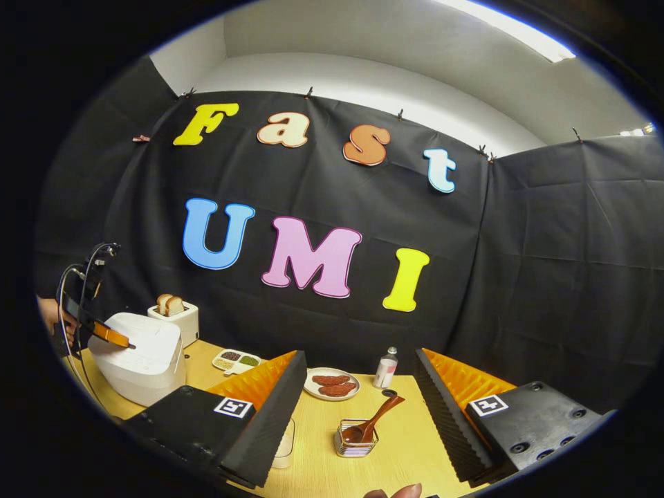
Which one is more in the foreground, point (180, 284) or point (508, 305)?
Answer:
Of the two, point (180, 284) and point (508, 305), the one nearest the camera is point (508, 305).
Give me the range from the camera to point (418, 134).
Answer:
Point (418, 134) lies at roughly 98.8 centimeters from the camera.
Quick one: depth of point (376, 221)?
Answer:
The depth at point (376, 221) is 91.5 centimeters.
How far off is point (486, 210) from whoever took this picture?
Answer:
Along the camera's viewing axis, point (486, 210) is 95.7 centimeters out.
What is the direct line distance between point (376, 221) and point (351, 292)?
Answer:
Measured in 3D, the distance from point (376, 221) to point (351, 292) is 35.1 centimeters.
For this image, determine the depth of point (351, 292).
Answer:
Point (351, 292) is at a depth of 88.7 centimeters.
